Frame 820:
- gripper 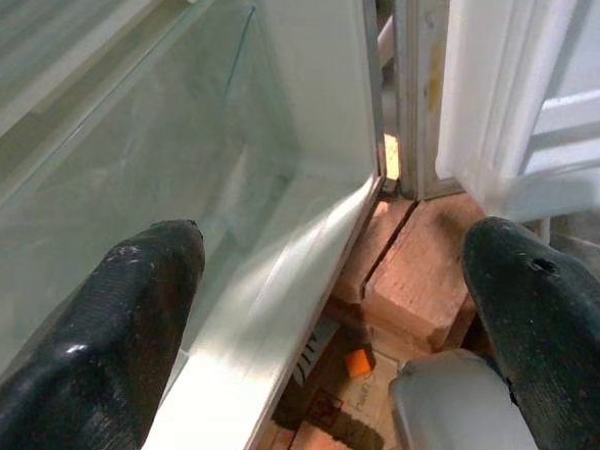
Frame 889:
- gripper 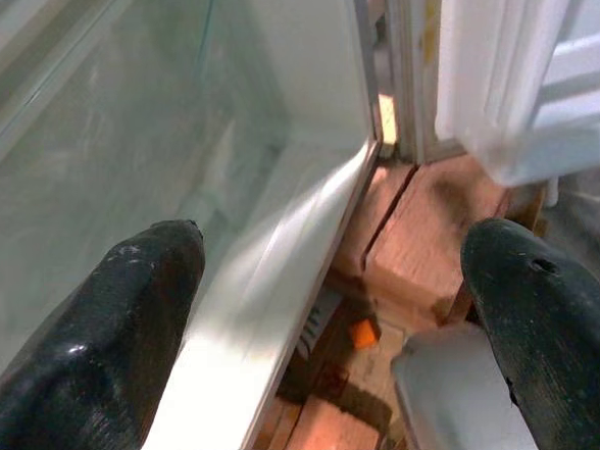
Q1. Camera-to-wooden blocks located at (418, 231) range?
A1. roughly 40.2 centimetres

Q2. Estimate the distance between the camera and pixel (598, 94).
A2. roughly 23.6 centimetres

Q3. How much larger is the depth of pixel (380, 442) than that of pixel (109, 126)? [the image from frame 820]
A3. roughly 26.3 centimetres

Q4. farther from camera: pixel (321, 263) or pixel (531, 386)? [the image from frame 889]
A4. pixel (321, 263)

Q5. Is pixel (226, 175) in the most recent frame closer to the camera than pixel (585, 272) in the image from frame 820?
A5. no

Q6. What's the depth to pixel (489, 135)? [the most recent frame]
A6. roughly 28.0 centimetres

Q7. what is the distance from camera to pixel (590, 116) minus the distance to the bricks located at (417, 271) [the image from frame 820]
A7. roughly -17.1 centimetres

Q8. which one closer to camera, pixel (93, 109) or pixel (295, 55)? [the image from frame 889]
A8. pixel (93, 109)

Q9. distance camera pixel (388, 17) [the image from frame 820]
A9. roughly 28.4 centimetres

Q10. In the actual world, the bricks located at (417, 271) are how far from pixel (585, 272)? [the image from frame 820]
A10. roughly 35.7 centimetres

